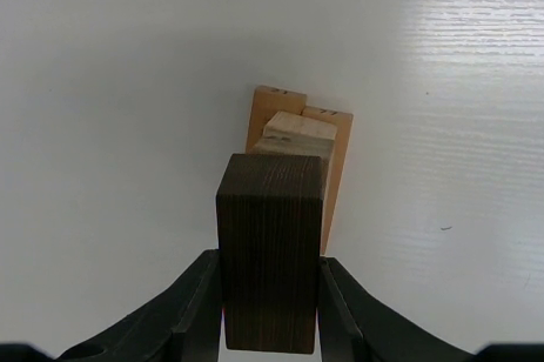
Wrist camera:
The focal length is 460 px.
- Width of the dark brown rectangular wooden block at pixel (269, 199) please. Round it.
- 3 centimeters
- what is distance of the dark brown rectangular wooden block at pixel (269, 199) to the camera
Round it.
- 12 centimeters
